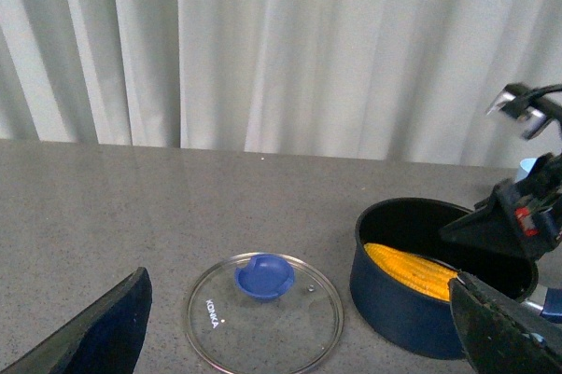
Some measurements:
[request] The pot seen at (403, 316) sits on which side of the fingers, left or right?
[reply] Right, that's it.
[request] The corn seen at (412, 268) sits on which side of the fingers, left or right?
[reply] Right, that's it.
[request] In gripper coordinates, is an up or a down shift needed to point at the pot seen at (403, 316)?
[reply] Move the gripper down.
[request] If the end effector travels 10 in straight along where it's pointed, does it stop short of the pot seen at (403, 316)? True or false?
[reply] False
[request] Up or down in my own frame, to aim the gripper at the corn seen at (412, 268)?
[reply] Shift down.
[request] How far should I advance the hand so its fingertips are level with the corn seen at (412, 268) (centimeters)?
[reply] Close to 22.6 cm.
